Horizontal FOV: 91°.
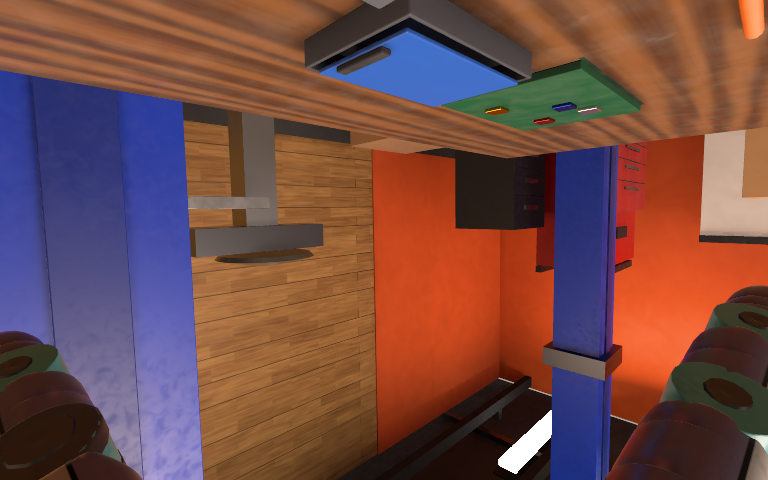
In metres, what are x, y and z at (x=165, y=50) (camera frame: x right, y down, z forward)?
(-0.226, -0.196, 0.390)

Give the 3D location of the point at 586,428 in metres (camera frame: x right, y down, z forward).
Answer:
(1.650, 1.536, 3.069)

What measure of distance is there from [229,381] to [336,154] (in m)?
2.746

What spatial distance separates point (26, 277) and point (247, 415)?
3.775 metres

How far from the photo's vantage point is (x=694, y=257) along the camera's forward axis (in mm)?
5259

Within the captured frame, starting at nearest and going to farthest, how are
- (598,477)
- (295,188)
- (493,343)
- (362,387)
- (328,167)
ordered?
(598,477), (295,188), (328,167), (362,387), (493,343)

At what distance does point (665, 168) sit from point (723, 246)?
127.8cm

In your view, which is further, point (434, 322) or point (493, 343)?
point (493, 343)

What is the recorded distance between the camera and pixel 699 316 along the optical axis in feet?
17.265

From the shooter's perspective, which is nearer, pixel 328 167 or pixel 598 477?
pixel 598 477

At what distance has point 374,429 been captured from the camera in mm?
5202

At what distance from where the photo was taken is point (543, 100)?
21.71 inches

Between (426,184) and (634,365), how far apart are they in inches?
169.15

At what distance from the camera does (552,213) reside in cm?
379.3

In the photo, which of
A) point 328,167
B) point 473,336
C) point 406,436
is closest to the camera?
point 328,167

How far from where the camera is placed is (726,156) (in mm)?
4056

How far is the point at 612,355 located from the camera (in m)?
3.012

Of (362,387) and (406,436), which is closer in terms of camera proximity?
(362,387)

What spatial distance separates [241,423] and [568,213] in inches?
146.22

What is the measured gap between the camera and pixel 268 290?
400.6cm

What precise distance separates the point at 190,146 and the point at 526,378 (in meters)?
6.658

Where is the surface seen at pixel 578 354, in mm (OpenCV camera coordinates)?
(1569, 924, 3039)

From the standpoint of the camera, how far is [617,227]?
3.780 m
